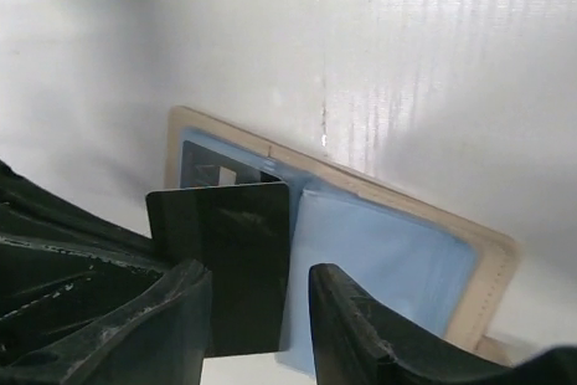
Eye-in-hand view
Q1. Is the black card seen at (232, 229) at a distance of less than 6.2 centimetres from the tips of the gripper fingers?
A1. Yes

